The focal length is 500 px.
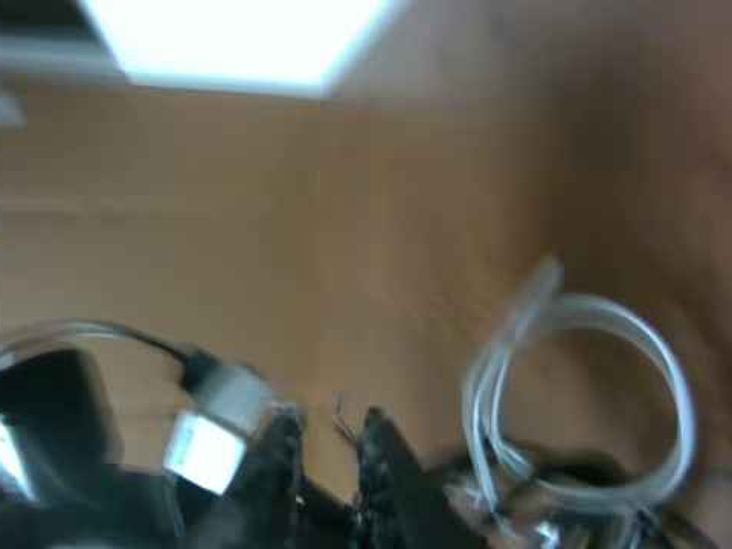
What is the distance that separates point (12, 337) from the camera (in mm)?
817

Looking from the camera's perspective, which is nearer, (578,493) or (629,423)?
(629,423)

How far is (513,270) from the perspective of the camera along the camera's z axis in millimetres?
356

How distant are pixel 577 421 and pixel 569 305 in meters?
0.067

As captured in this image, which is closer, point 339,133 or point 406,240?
point 406,240

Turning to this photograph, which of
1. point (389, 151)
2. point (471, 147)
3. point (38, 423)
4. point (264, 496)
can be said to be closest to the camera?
point (264, 496)

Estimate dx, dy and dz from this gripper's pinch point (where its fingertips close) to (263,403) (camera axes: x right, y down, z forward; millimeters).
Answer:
(-38, 25, 132)

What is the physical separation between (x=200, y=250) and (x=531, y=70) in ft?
2.313

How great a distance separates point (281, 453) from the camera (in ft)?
0.236

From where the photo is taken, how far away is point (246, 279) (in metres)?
0.925

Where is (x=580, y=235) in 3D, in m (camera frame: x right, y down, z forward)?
(0.120, -0.022, 0.293)

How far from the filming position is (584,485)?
0.956ft

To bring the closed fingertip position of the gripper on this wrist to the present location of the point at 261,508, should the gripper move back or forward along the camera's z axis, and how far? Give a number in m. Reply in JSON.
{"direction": "back", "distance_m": 0.036}

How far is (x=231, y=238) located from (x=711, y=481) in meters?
0.808

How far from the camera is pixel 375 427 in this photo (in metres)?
0.082

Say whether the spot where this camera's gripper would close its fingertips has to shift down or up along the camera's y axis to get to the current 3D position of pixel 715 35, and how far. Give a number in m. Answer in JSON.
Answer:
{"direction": "up", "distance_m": 0.133}

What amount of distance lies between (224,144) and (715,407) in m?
0.833

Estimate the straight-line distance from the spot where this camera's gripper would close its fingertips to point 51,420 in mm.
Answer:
192

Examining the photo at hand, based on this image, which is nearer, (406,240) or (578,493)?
(578,493)

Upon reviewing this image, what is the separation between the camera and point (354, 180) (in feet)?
2.377

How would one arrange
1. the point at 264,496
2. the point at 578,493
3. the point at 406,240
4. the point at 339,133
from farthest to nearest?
the point at 339,133
the point at 406,240
the point at 578,493
the point at 264,496

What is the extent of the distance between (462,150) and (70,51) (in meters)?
0.751

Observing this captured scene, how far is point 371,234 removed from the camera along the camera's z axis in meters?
0.651

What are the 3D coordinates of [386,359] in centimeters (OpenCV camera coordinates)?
(2.3, 10.2, 60.3)

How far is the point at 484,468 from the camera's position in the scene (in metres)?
0.393

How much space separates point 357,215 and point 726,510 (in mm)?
549

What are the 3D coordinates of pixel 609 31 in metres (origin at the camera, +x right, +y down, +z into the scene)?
(0.126, -0.127, 0.270)
